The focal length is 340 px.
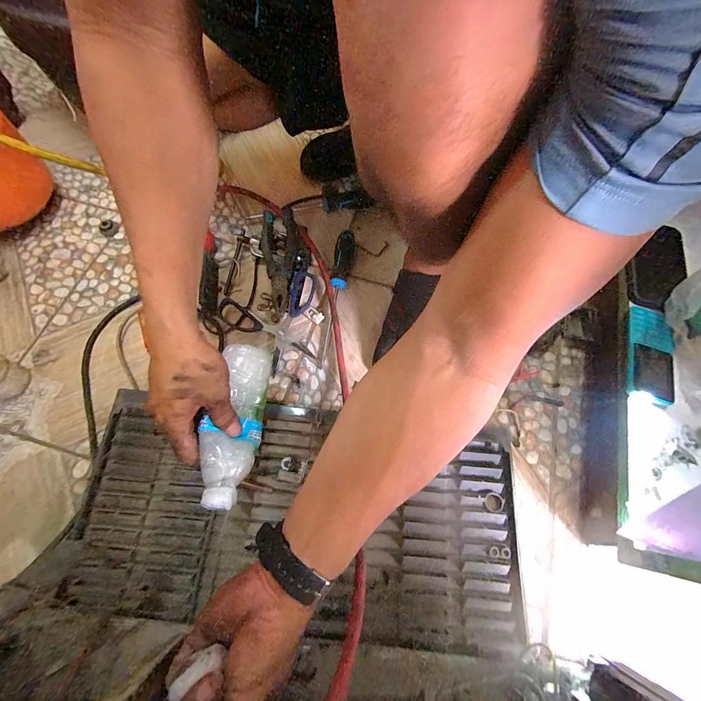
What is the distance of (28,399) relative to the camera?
483 millimetres

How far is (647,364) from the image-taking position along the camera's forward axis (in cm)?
41.1

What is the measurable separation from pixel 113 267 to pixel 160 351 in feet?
1.274

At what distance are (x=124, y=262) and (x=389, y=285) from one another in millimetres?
456

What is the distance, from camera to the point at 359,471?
26.5 cm

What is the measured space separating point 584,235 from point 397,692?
396 mm

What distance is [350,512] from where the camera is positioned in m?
0.268

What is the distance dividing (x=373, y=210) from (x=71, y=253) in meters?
0.537

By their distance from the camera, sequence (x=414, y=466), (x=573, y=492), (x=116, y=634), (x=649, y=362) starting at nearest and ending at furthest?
(x=414, y=466)
(x=116, y=634)
(x=649, y=362)
(x=573, y=492)

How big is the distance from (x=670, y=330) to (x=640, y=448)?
15.9 cm

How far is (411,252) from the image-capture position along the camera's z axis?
498 millimetres

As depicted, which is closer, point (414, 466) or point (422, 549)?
point (414, 466)

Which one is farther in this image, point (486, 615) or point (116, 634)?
point (486, 615)

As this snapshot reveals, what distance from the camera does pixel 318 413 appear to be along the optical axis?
0.477m

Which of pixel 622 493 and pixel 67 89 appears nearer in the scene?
pixel 622 493

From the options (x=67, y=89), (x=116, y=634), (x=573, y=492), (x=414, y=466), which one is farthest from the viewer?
(x=67, y=89)

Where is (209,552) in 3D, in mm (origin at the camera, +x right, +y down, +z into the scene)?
(-170, 243, 406)

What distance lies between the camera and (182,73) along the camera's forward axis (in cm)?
27.5

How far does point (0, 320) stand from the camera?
1.733 feet

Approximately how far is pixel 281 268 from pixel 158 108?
0.292 meters

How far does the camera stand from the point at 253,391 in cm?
38.5

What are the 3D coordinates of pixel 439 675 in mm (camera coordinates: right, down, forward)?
(83, 304, 315)

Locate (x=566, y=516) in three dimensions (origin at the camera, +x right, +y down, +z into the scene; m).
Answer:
(0.291, 0.224, 0.455)
